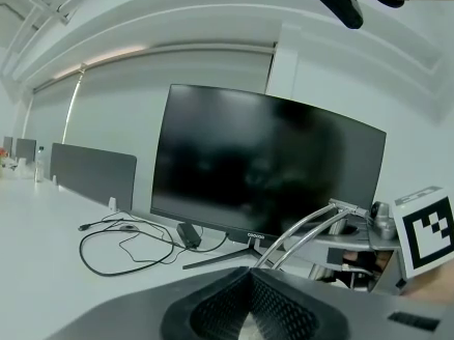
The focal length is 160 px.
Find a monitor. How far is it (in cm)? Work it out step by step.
Location: (264, 165)
Edge pixels: (256, 232), (279, 97)
Size in pixels = √((279 − 256)² + (232 − 97)²) = 137 px
Physical size ≈ 34.9 cm
Distance = focal length × physical size / size in pixels = 160 × 34.9 / 137 = 40.8 cm
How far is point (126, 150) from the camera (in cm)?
86.2
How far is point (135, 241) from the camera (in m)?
0.417
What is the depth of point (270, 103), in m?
0.351
